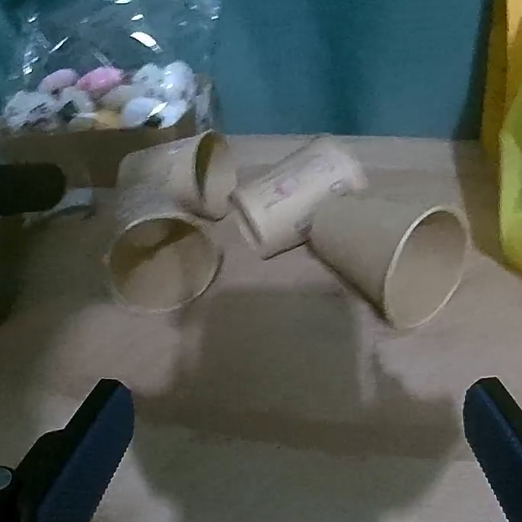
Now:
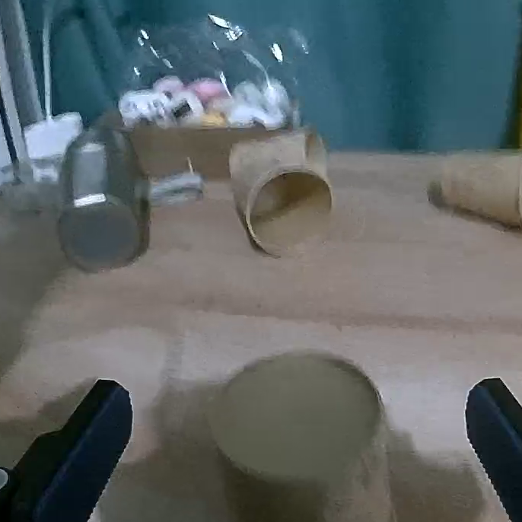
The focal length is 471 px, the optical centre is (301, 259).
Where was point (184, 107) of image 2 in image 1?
[70, 109]
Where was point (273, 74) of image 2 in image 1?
[176, 55]
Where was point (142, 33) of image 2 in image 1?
[32, 18]
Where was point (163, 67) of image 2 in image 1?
[54, 58]
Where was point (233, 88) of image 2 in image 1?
[132, 76]
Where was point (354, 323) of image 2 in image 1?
[221, 431]
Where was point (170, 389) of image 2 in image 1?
hidden
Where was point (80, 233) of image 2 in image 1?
out of view
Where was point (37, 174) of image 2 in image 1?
out of view
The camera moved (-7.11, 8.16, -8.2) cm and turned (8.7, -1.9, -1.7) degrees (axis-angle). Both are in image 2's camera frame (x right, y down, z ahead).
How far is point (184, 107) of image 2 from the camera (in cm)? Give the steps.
Same point in image 1: (70, 109)
Lens distortion: too large to triangulate
Depth by eye ~ 50.4 cm
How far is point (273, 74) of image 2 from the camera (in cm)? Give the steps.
Same point in image 1: (176, 55)
Lens distortion: too large to triangulate
Depth by eye ~ 53.8 cm
